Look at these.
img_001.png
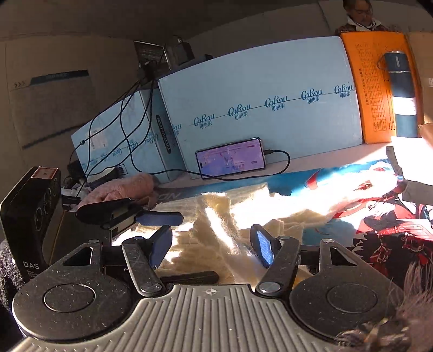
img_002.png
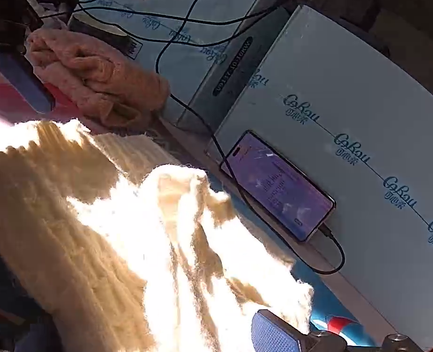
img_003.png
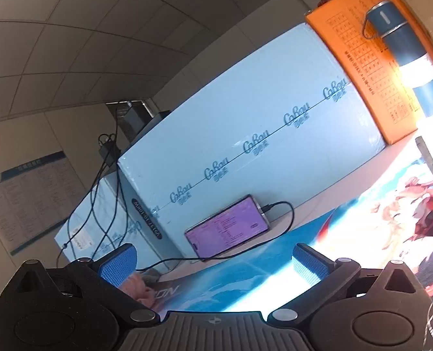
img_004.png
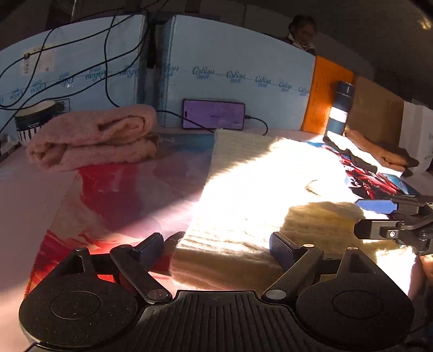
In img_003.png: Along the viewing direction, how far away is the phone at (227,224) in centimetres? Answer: approximately 42.3 cm
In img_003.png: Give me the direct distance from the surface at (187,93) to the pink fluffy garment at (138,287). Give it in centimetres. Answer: approximately 411.4 cm
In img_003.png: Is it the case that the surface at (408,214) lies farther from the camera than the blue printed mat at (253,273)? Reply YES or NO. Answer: NO
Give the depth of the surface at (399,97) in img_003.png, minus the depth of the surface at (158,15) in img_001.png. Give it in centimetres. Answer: -189.9 cm
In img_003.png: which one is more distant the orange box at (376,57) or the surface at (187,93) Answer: the surface at (187,93)
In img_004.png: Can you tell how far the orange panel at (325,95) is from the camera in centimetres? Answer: approximately 57.2 cm
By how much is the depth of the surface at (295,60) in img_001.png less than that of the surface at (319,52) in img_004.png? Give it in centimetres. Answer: 310.5 cm
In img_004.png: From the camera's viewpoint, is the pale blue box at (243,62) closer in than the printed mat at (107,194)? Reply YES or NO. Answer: NO
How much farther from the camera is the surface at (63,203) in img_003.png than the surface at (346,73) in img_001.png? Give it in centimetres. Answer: 175.4 cm
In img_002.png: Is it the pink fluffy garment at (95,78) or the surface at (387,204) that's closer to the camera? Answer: the pink fluffy garment at (95,78)
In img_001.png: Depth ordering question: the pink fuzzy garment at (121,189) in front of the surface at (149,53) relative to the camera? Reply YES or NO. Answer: YES
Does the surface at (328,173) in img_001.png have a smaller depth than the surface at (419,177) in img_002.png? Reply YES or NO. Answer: YES
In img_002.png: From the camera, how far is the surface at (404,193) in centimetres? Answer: approximately 40.9 cm
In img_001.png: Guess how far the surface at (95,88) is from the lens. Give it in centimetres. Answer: approximately 214.3 cm
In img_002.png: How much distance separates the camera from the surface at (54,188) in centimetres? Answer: approximately 17.9 cm
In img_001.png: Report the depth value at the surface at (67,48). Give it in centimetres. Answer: approximately 164.9 cm
